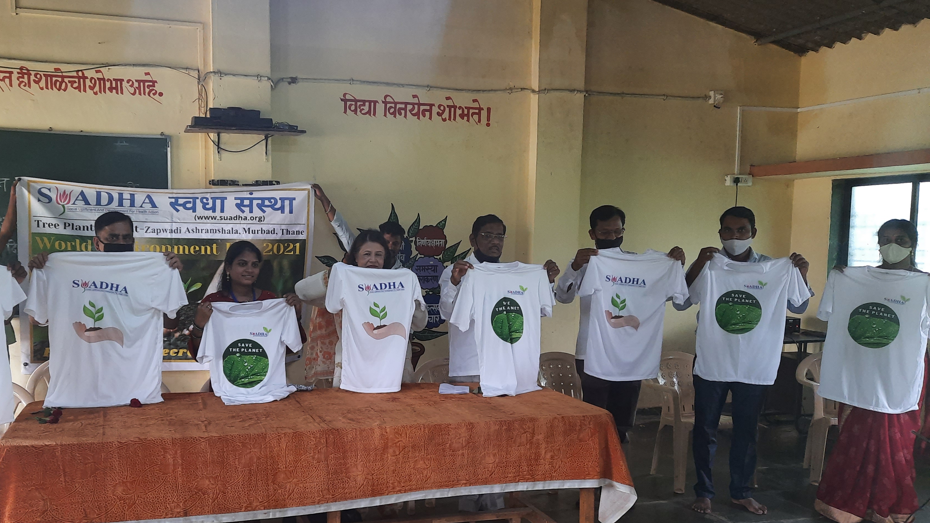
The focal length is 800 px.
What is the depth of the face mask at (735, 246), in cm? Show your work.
Edge pixels: (722, 243), (753, 240)
Physical span: about 16.8 cm
Span in the image = sqrt((753 - 722)^2 + (243 - 240)^2) = 31 px
Depth = focal length * physical span / span in the image = 800 * 16.8 / 31 = 433.5 cm
